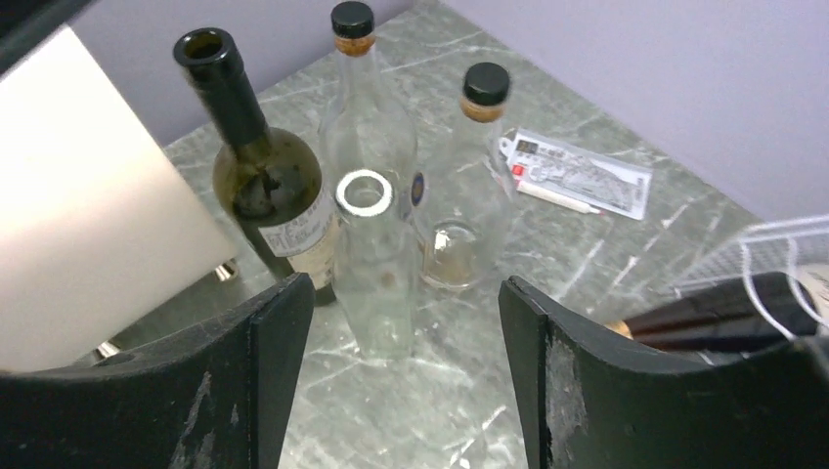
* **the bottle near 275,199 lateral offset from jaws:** left by 9.1 centimeters
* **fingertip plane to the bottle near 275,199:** 11.4 centimeters
